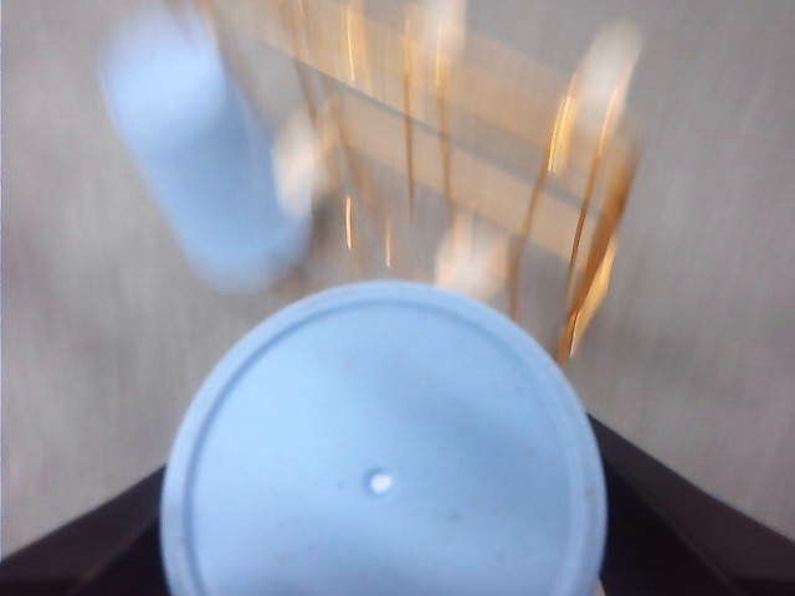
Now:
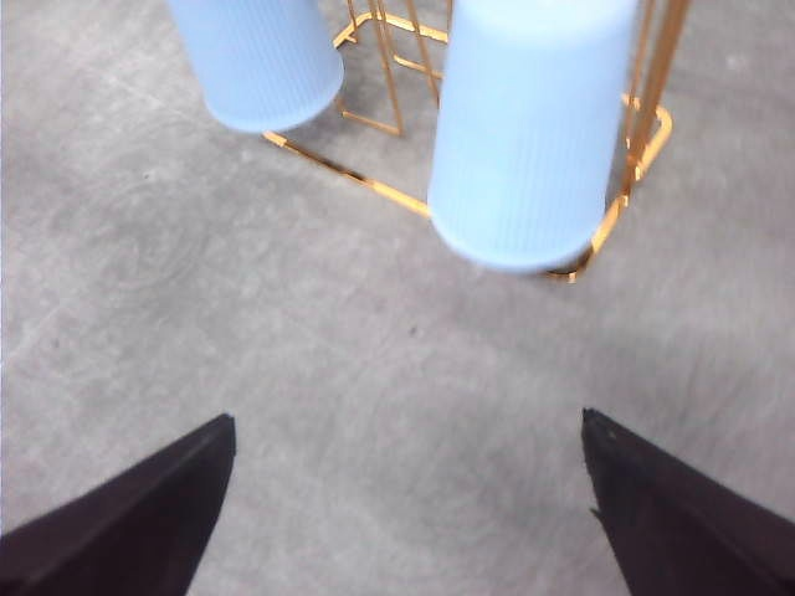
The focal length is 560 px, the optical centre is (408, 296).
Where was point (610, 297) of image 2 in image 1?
hidden
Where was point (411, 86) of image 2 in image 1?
[377, 205]
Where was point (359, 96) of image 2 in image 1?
[328, 213]
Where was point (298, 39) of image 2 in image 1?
[268, 205]
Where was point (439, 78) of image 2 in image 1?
[403, 200]
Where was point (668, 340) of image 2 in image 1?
hidden
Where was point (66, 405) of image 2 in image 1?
hidden
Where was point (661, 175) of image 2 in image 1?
[601, 319]
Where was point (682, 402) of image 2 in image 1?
hidden
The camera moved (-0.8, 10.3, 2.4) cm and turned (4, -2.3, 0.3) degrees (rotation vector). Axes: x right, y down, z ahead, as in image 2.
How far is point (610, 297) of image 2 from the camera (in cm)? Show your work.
Match in image 1: hidden, so can't triangulate
Depth by eye ≈ 28.0 cm
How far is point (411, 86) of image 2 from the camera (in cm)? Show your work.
Match in image 1: (377, 205)
Lens distortion: small
Without the rotation = (377, 205) rotated by (-4, 2.3, -0.3) degrees = (399, 245)
Shift in y = 245 − 86 = 159 px
Pixels from centre = 245 − 296 = -51 px
Depth = (focal length × move down − pixels from centre × move ahead) ÷ shift = (560 × 10.3 − (-51) × 2.4) ÷ 159 = (5768 − (-122.4)) ÷ 159 = 5890.4 ÷ 159 = 37.0 cm
